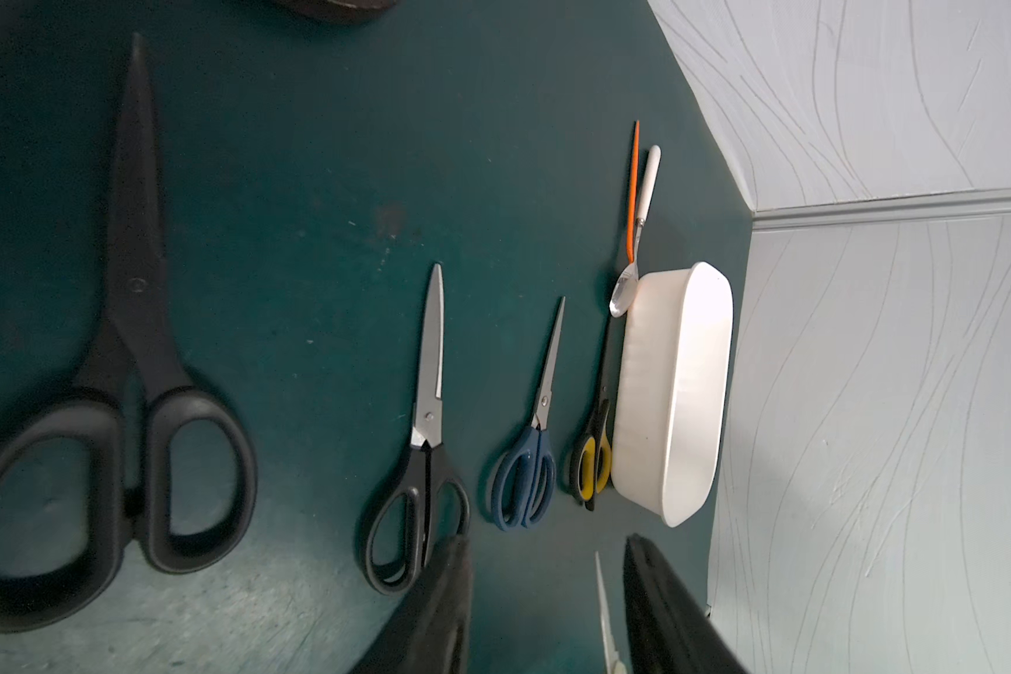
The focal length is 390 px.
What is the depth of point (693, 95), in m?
0.480
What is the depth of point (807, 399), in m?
0.704
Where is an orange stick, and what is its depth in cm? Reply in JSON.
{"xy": [635, 122], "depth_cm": 38.0}
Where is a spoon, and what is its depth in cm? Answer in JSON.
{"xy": [623, 293], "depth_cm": 37.5}
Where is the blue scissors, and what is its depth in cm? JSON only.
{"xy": [527, 463], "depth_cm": 28.6}
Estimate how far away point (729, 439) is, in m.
0.768
